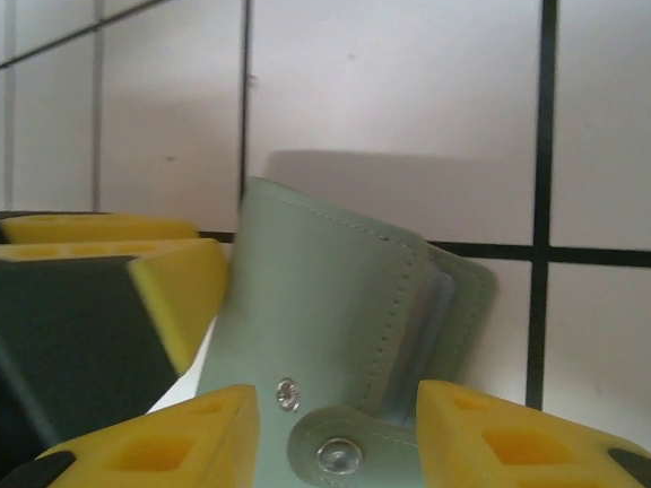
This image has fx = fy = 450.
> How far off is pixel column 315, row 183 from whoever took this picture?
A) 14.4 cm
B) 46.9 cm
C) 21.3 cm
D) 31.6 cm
A)
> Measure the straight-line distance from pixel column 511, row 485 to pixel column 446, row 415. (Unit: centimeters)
1.8 cm
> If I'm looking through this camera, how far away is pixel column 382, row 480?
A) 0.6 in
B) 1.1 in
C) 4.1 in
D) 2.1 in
C)
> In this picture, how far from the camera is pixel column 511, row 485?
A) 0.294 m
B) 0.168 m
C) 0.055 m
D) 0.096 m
C)
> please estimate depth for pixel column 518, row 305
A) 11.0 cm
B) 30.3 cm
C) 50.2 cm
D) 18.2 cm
A)
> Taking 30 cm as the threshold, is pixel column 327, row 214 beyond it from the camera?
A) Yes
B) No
B)
